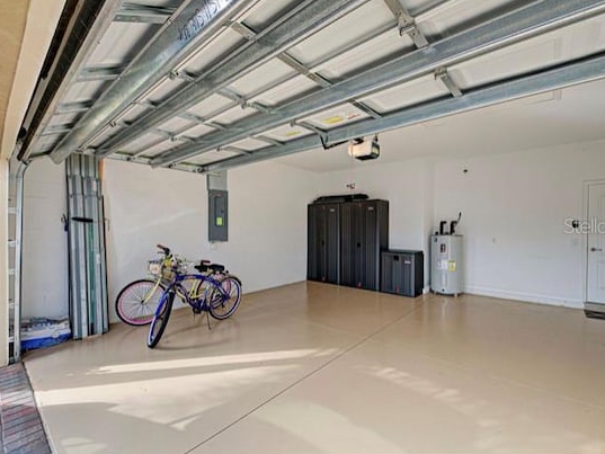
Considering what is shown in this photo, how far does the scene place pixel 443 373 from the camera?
2.95m

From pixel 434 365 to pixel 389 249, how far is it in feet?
12.2

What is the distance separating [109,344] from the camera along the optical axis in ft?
11.8

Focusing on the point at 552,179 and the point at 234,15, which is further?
the point at 552,179

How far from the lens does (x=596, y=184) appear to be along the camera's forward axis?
5.12m

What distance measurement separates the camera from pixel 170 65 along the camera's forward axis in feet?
5.41

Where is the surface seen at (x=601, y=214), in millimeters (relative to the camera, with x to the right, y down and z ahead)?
(4770, -201, 5116)

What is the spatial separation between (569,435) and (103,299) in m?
4.74

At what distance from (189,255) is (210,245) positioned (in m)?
0.42

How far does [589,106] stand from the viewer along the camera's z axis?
11.6 feet

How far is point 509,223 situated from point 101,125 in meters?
6.45

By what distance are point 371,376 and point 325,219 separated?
472 centimetres

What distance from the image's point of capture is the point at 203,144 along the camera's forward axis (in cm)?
374

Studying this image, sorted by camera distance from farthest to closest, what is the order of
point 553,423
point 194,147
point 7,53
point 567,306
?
point 567,306 > point 194,147 > point 553,423 > point 7,53

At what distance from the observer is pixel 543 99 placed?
328 centimetres

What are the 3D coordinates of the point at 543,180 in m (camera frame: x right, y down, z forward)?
(4.18, -0.81, 5.52)

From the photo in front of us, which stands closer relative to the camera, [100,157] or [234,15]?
[234,15]

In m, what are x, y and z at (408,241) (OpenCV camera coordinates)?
(2.17, 0.30, 6.48)

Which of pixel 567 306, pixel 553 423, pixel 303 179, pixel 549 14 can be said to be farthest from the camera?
pixel 303 179

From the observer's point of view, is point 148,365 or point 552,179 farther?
point 552,179

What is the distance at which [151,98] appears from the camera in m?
2.57

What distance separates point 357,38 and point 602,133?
4.95 m

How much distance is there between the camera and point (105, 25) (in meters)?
1.21
